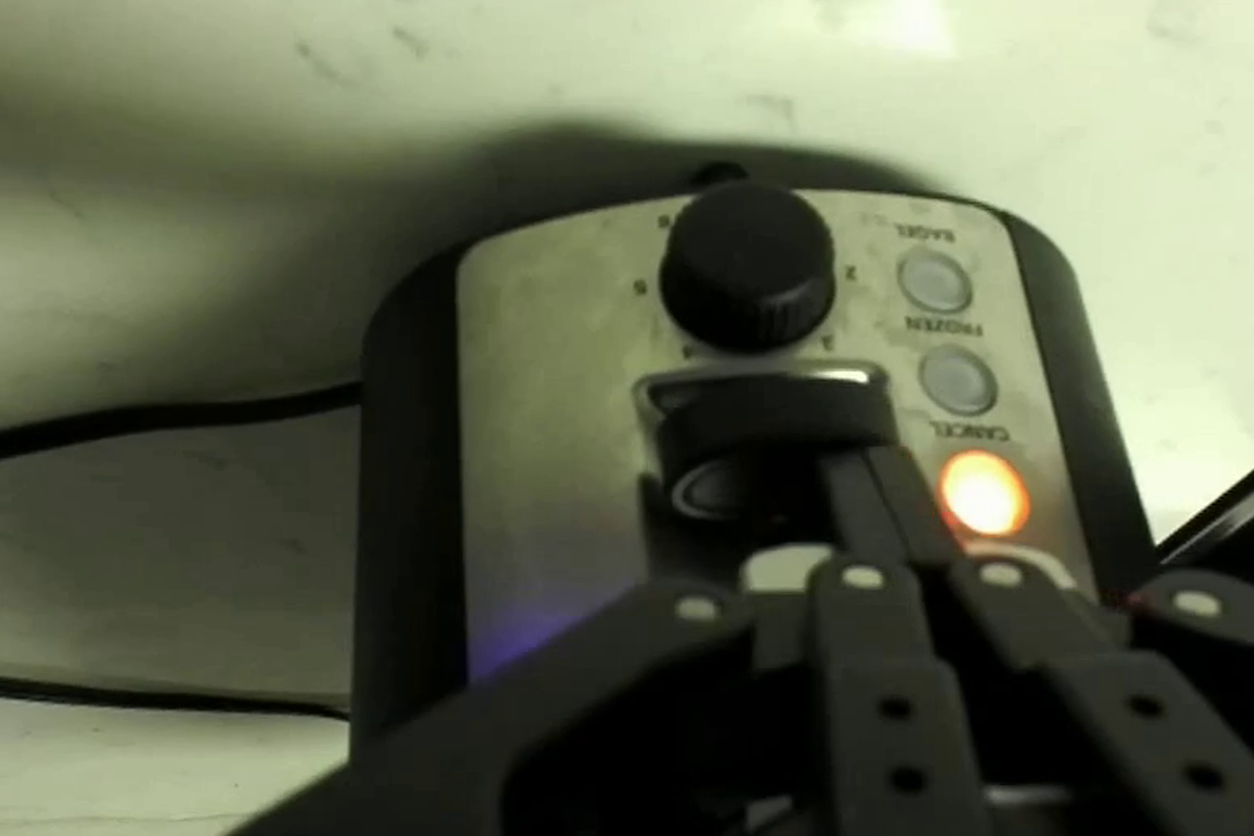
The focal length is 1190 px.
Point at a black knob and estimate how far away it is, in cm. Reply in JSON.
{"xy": [753, 251], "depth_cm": 19.4}
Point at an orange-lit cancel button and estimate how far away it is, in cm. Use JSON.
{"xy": [984, 496], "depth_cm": 18.8}
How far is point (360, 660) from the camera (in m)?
0.212
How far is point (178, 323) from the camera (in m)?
0.264
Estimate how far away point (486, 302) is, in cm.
21.6
